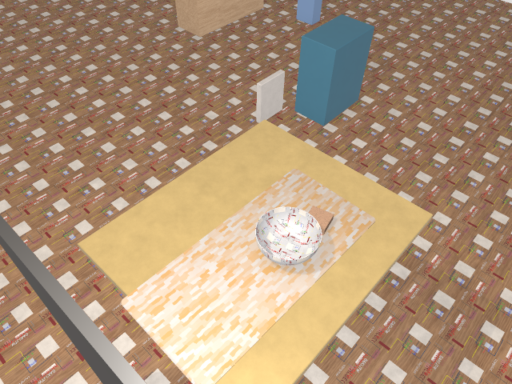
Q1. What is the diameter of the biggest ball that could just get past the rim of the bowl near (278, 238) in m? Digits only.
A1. 0.171

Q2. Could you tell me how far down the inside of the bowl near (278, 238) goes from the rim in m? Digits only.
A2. 0.069

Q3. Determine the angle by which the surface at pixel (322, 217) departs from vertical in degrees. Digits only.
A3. 90

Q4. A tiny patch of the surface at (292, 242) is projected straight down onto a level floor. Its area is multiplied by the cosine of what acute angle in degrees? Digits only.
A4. 0

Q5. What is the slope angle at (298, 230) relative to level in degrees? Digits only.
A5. 42

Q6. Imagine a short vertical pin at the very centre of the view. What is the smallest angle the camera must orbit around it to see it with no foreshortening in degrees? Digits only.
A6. 47

